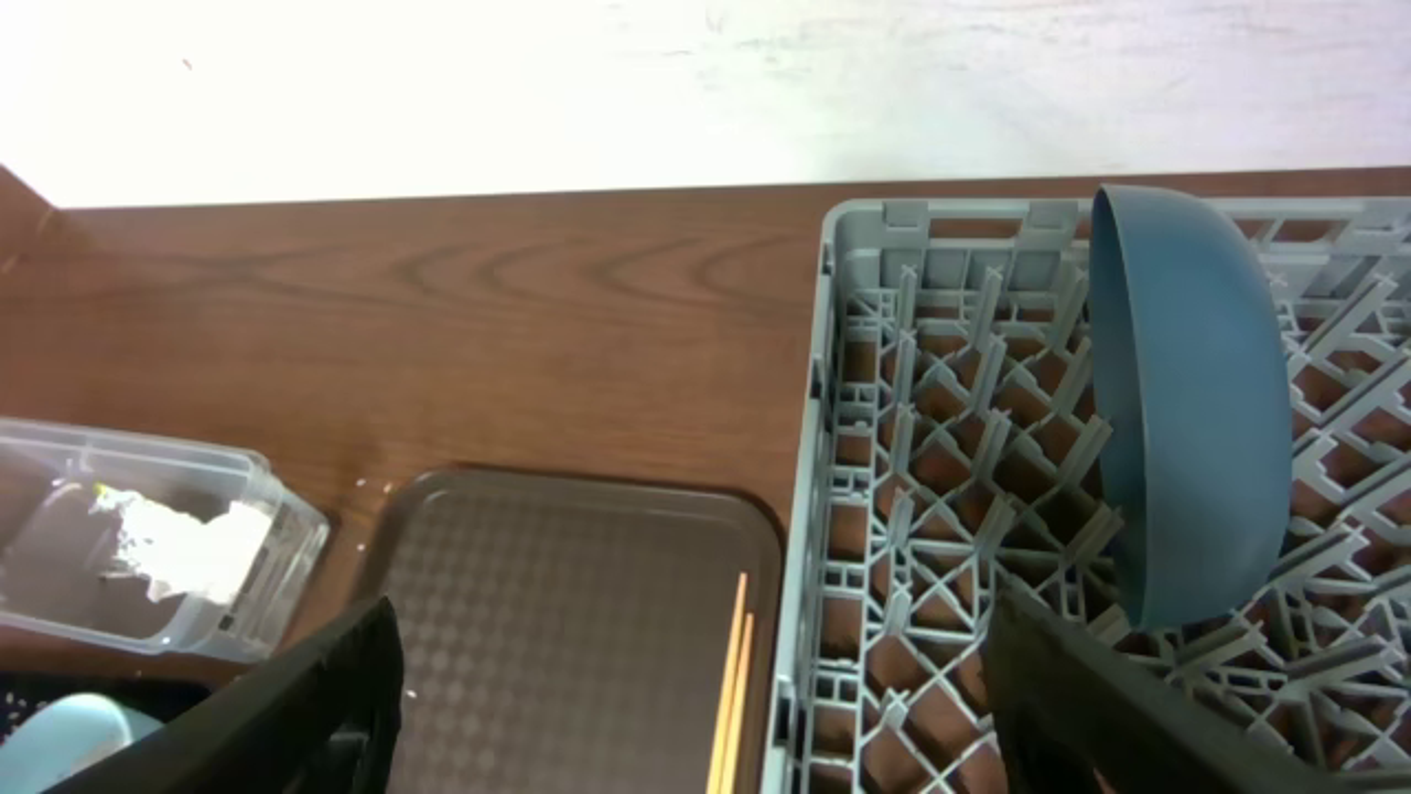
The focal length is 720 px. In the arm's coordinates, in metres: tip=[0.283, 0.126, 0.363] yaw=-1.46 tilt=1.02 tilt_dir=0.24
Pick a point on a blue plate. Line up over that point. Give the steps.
Blue plate: pixel (1187, 351)
Spot straight below the gripper: below the picture
Gap right in the picture ≈ 0.142 m
Gap up in the picture ≈ 0.122 m
Picture right, in the arm's axes = (cos(yaw), sin(yaw)) = (cos(-1.46), sin(-1.46)) = (0.111, -0.994)
Picture up, in the arm's axes = (-sin(yaw), cos(yaw)) = (0.994, 0.111)
Move = gap right × picture right + gap up × picture up = 0.142 × (0.111, -0.994) + 0.122 × (0.994, 0.111) = (0.137, -0.128) m
Goal = tip + move = (0.283, 0.126) + (0.137, -0.128) = (0.420, -0.002) m
Length of the move = √(0.137² + (-0.128)²) = 0.187 m
Lined up before moving (within 0.02 m)? 0.187 ≥ 0.02, so no
